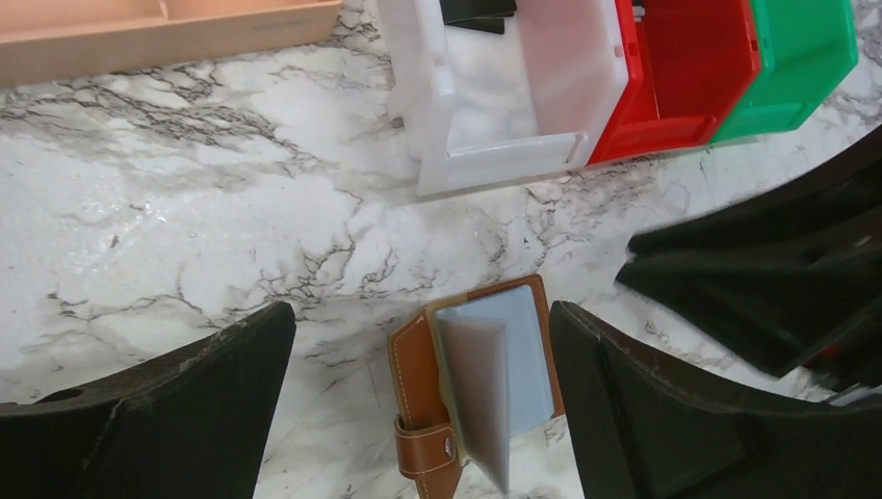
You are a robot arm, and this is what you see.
(1) Against the white bin seen at (503, 99), is the card holder seen at (445, 439) down or up in the picture?
Solution: Down.
(2) Is the gripper to the left or right of the white bin seen at (503, 99) in the image?
Solution: Left.
(3) Will moving the gripper forward by 470 millimetres overshoot the white bin seen at (503, 99) at the fingertips? (Y/N)
Solution: Y.
